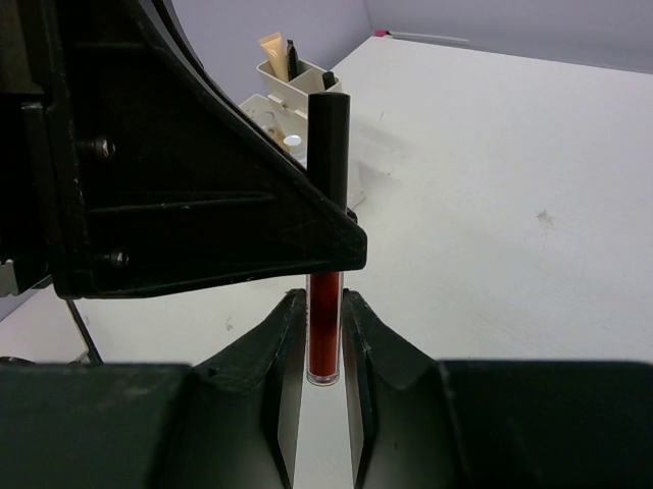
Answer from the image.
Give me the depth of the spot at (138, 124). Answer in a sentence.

The depth of the spot at (138, 124) is 10.2 centimeters.

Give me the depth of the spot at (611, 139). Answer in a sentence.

The depth of the spot at (611, 139) is 43.8 centimeters.

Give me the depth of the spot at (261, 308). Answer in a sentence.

The depth of the spot at (261, 308) is 45.2 centimeters.

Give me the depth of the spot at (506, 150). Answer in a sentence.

The depth of the spot at (506, 150) is 47.9 centimeters.

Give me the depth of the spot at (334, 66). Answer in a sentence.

The depth of the spot at (334, 66) is 78.0 centimeters.

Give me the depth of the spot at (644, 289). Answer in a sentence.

The depth of the spot at (644, 289) is 33.2 centimeters.

